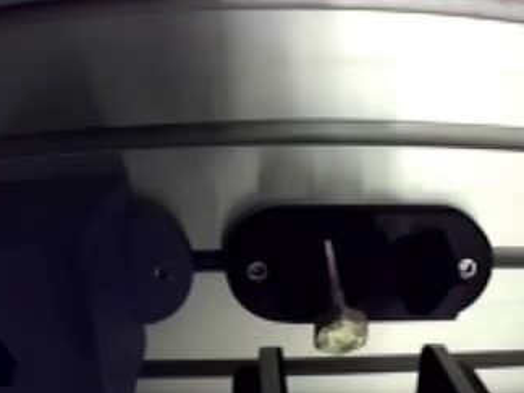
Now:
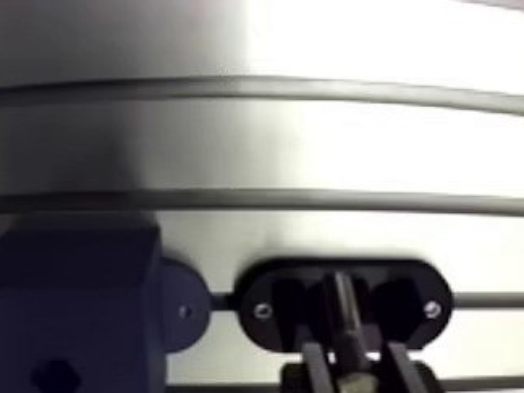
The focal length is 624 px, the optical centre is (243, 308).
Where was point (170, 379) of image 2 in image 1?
[149, 354]
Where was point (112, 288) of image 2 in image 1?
[47, 246]
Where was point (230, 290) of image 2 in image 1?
[217, 245]
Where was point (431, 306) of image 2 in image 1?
[465, 264]
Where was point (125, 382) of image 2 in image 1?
[73, 365]
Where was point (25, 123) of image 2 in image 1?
out of view
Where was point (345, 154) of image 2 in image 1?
[354, 75]
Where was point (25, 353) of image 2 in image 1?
out of view
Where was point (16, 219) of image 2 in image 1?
out of view
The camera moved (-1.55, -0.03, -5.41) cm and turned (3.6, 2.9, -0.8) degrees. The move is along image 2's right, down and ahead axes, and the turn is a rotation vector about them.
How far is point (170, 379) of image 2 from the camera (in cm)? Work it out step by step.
Match in image 1: (149, 354)
Lens distortion: small
With the camera's turn undone = (149, 354) rotated by (-3.6, -2.9, 0.8) degrees = (115, 393)
Parallax in x = 115 - 170 = -55 px
Pixels from centre = 115 - 243 = -128 px
Depth = (focal length * move right - pixels from centre * move ahead) / parallax = (624 * (-1.55) - (-128) * (-5.41)) / (-55) = (-967.2 - 692.48) / (-55) = -1659.68 / (-55) = 30.2 cm
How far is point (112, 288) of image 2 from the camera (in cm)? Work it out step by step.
Match in image 1: (47, 246)
Lens distortion: too large to triangulate
Estimated depth ~ 21.5 cm
